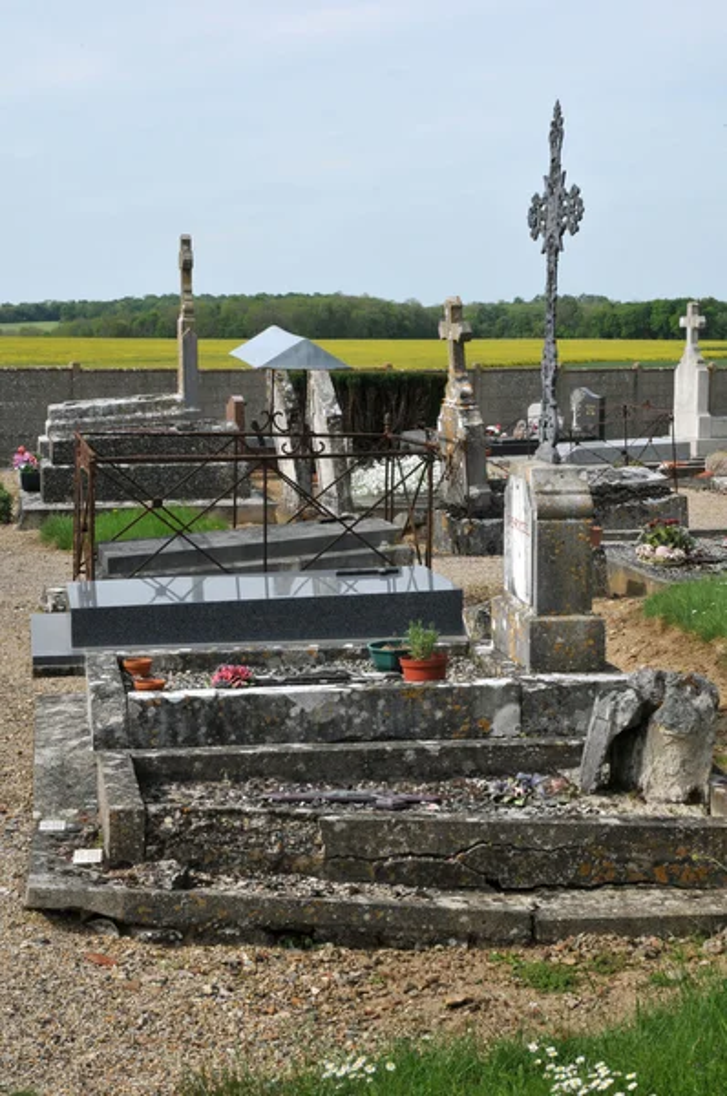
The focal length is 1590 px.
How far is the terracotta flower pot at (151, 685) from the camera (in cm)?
874.2
